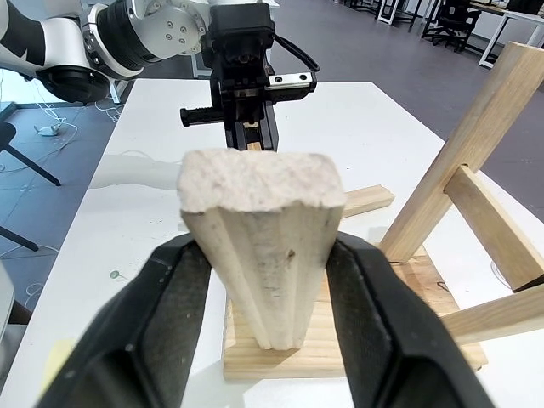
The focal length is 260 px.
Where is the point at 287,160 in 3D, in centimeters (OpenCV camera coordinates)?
(0.5, -1.6, 7.2)

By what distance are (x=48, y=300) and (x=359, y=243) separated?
1.038ft

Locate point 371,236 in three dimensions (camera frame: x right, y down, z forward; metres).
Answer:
(0.133, 0.025, 0.340)

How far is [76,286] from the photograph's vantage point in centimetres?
26.9

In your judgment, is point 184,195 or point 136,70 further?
point 136,70

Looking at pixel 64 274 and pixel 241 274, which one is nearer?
pixel 241 274

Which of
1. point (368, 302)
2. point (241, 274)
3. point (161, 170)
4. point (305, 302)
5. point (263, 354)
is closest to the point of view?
point (368, 302)

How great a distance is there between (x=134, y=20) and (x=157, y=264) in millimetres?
288

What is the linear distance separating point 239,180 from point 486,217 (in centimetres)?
20.5

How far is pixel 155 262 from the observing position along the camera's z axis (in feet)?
0.230

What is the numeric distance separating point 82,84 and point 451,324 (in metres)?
0.424

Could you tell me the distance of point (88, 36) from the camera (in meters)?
0.265

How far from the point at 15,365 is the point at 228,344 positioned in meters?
0.185

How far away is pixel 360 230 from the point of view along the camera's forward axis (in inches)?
13.63

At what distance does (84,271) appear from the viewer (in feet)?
0.925

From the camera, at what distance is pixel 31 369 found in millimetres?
214

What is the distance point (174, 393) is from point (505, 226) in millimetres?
216

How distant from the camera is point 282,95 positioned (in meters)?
0.222

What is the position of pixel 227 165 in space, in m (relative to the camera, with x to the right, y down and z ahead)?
(-0.012, -0.014, 0.070)

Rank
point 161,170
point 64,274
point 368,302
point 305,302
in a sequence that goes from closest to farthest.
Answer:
point 368,302
point 305,302
point 64,274
point 161,170

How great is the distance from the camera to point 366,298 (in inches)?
2.42

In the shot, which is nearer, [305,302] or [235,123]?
[305,302]

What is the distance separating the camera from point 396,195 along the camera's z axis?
40.8cm
